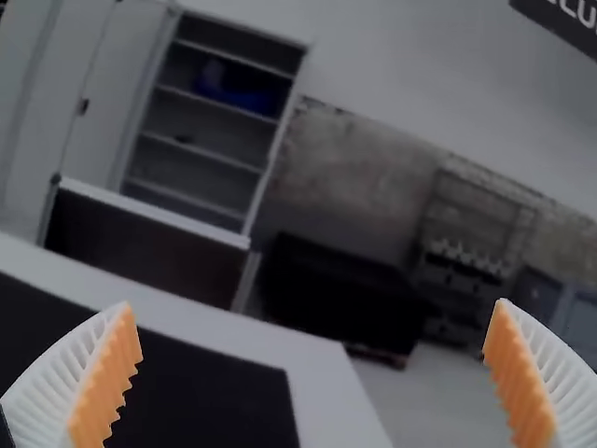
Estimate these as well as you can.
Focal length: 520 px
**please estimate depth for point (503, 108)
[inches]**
around 154.8 inches

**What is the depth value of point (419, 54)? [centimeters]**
around 381.4 centimeters

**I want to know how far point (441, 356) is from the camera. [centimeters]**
around 403.3 centimeters

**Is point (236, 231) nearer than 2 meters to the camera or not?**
no

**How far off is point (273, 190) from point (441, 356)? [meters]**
around 1.926 meters

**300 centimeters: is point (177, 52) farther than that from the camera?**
yes

